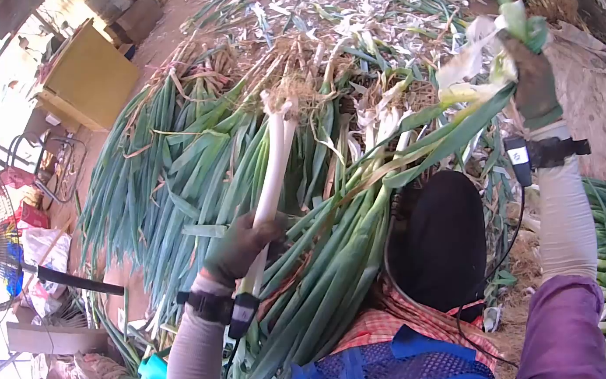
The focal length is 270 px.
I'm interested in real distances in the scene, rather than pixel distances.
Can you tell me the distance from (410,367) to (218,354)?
0.875ft

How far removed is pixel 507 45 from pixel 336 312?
19.67 inches

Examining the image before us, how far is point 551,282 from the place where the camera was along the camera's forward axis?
0.20m

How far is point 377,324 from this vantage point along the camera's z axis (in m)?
0.42

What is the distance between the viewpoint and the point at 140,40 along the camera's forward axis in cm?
191.8

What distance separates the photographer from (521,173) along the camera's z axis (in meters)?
0.27

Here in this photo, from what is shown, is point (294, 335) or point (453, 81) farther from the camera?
point (294, 335)

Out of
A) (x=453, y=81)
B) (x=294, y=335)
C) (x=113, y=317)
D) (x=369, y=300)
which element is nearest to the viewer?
(x=453, y=81)

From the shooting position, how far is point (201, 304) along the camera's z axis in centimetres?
32.2

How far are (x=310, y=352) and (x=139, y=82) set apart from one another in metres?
2.17

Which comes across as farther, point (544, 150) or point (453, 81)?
point (453, 81)

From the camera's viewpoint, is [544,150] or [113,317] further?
[113,317]

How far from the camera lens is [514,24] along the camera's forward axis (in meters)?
0.22

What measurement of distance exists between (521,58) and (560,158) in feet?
0.44

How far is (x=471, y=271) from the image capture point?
0.43 m

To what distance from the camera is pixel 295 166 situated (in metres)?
0.75

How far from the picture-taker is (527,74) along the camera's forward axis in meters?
0.22

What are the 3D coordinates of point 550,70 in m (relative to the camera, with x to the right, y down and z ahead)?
(0.317, -0.163, 0.210)

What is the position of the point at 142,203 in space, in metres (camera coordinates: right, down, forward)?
(-0.520, 0.038, 0.763)

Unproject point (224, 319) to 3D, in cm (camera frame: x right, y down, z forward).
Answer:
(-11.3, 18.0, 33.6)

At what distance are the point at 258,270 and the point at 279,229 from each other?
3.43 inches

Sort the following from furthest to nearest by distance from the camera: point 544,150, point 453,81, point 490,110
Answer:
point 453,81 → point 490,110 → point 544,150

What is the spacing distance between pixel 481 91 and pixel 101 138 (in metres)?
2.21
